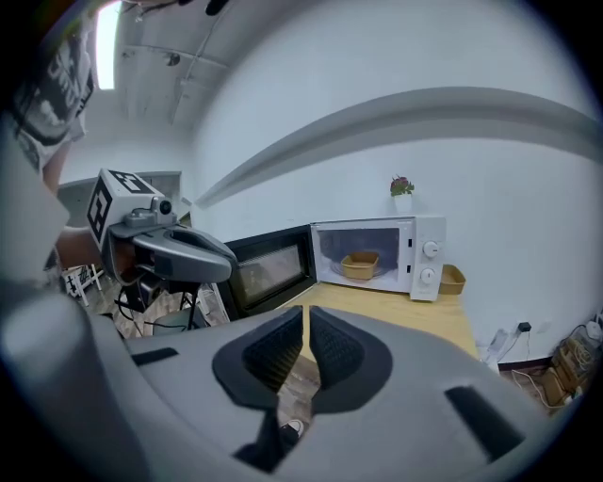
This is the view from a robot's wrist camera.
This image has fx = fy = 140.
Q1. Give a pixel on the small plant, and its distance along the optical axis in centimetres. Return JSON.
A1. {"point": [402, 189], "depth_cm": 49}

Q2. how far is the point at [297, 261] from the point at [257, 119] in real life
Answer in centimetres. Return JSON.
A2. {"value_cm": 109}

Q3. How do the point at [245, 226] and the point at [264, 133] compare, which is closer to the camera? Return JSON.
A3. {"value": "point at [264, 133]"}

